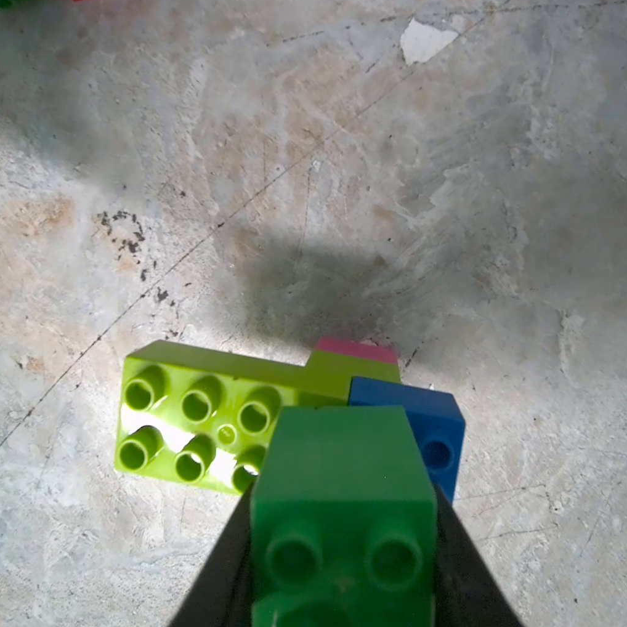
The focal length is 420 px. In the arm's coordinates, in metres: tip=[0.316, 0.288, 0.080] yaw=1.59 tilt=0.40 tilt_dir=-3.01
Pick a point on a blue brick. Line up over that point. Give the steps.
Blue brick: pixel (435, 433)
Spot straight below the gripper: (336, 505)
Error right in the image ~ 0.026 m
Error up in the image ~ 0.007 m
Image right, in the arm's axes = (cos(yaw), sin(yaw)) = (cos(1.59), sin(1.59)) = (-0.019, 1.000)
Image up, in the arm's axes = (-sin(yaw), cos(yaw)) = (-1.000, -0.019)
Move = error right * image right + error up * image up = 0.026 * (-0.019, 1.000) + 0.007 * (-1.000, -0.019) = (-0.007, 0.026) m
Goal = tip + move = (0.316, 0.288) + (-0.007, 0.026) = (0.309, 0.314) m
Distance to move = sqrt((-0.007)**2 + 0.026**2) = 0.027 m
Already lined up (within 0.02 m)? 0.027 >= 0.02, so no
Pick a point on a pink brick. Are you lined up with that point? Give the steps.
Pink brick: pixel (355, 350)
Spot straight below the gripper: (336, 505)
Error right in the image ~ 0.004 m
Error up in the image ~ 0.018 m
Image right, in the arm's axes = (cos(yaw), sin(yaw)) = (cos(1.59), sin(1.59)) = (-0.019, 1.000)
Image up, in the arm's axes = (-sin(yaw), cos(yaw)) = (-1.000, -0.019)
Move = error right * image right + error up * image up = 0.004 * (-0.019, 1.000) + 0.018 * (-1.000, -0.019) = (-0.018, 0.004) m
Goal = tip + move = (0.316, 0.288) + (-0.018, 0.004) = (0.298, 0.292) m
Distance to move = sqrt((-0.018)**2 + 0.004**2) = 0.018 m
Lined up (within 0.02 m)? 0.018 < 0.02, so yes
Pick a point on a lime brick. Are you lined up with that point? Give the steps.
Lime brick: pixel (192, 415)
Spot straight below the gripper: (336, 505)
Error right in the image ~ -0.041 m
Error up in the image ~ 0.011 m
Image right, in the arm's axes = (cos(yaw), sin(yaw)) = (cos(1.59), sin(1.59)) = (-0.019, 1.000)
Image up, in the arm's axes = (-sin(yaw), cos(yaw)) = (-1.000, -0.019)
Move = error right * image right + error up * image up = -0.041 * (-0.019, 1.000) + 0.011 * (-1.000, -0.019) = (-0.010, -0.041) m
Goal = tip + move = (0.316, 0.288) + (-0.010, -0.041) = (0.306, 0.247) m
Distance to move = sqrt((-0.010)**2 + (-0.041)**2) = 0.042 m
Lined up (within 0.02 m)? 0.042 >= 0.02, so no
